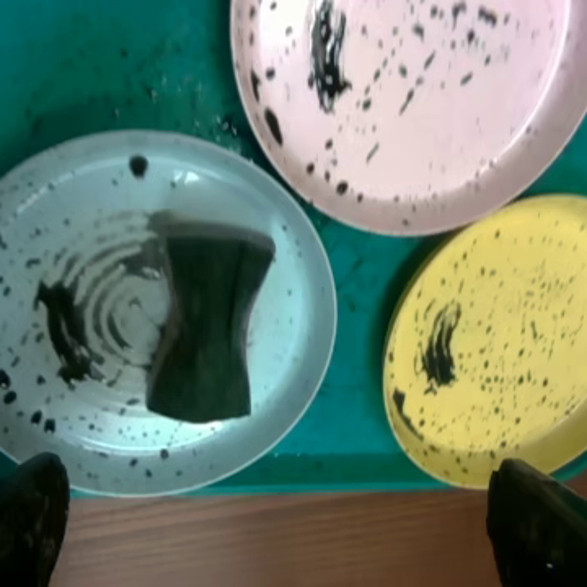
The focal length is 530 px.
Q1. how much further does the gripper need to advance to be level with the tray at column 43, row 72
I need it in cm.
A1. Roughly 17.6 cm.

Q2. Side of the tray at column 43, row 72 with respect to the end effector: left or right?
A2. Left, I think.

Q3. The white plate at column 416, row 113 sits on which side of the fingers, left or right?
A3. Confirmed: right.

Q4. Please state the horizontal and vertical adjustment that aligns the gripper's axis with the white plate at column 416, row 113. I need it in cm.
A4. Shift 6.9 cm right and 3.7 cm up.

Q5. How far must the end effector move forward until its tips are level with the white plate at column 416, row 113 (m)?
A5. About 0.206 m.

